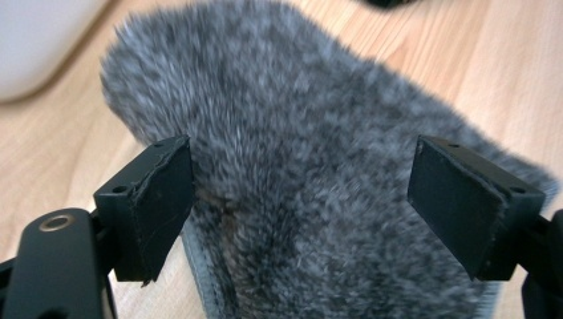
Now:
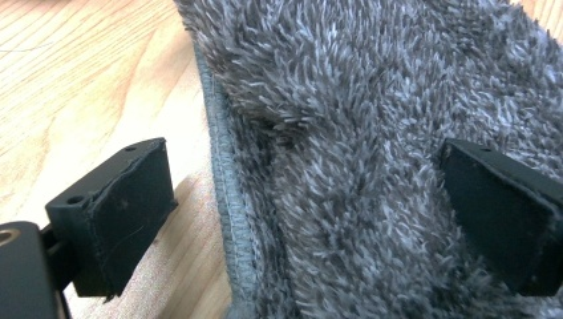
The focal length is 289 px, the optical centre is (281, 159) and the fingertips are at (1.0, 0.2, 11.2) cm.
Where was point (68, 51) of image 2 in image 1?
[29, 148]
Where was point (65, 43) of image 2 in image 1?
[27, 141]
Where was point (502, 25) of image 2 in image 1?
[371, 81]
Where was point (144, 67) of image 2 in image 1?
[84, 154]
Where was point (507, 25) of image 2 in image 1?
[374, 80]
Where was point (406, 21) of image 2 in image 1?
[298, 95]
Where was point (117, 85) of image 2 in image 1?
[65, 172]
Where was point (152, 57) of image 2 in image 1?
[91, 146]
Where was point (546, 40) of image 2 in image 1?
[405, 85]
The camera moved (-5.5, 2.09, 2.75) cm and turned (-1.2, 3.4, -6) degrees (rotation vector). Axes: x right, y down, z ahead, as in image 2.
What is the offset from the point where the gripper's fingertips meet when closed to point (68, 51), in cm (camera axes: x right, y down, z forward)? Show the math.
Same point in image 1: (29, 148)
Lens distortion: small
With the camera's turn undone = (29, 148) rotated by (1.2, -3.4, 6) degrees = (0, 112)
Shift in x = 0 - 68 = -68 px
Pixels from centre = 0 - 281 = -281 px
Depth = (focal length · move right - pixels from centre · move ahead) / shift = (289 · (-5.5) - (-281) · 2.75) / (-68) = (-1589.5 - (-772.75)) / (-68) = -816.75 / (-68) = 12.0 cm
Right of the camera ≈ -9.0 cm
Down from the camera ≈ -4.6 cm
From the fingertips = (right, down, depth) - fingertips = (-9.0, -4.6, 12.0) - (1.0, 0.2, 11.2) = (-10.0, -4.8, 0.8) cm
If I closed now, would that point be between the fingertips? no
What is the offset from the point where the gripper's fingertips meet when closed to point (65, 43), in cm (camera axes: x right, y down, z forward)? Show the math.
Same point in image 1: (27, 141)
Lens distortion: small
With the camera's turn undone = (27, 141) rotated by (1.2, -3.4, 6) degrees = (-2, 105)
Shift in x = -2 - 65 = -67 px
Pixels from centre = -2 - 281 = -283 px
Depth = (focal length · move right - pixels from centre · move ahead) / shift = (289 · (-5.5) - (-283) · 2.75) / (-67) = (-1589.5 - (-778.25)) / (-67) = -811.25 / (-67) = 12.1 cm
Right of the camera = (x - centre x) · depth / focal length = (65 - 281) · 12.1 / 289 = -9.0 cm
Down from the camera = (y - centre y) · depth / focal length = (43 - 159) · 12.1 / 289 = -4.9 cm
From the fingertips = (right, down, depth) - fingertips = (-9.0, -4.9, 12.1) - (1.0, 0.2, 11.2) = (-10.0, -5.1, 0.9) cm
If I closed now, would that point be between the fingertips? no
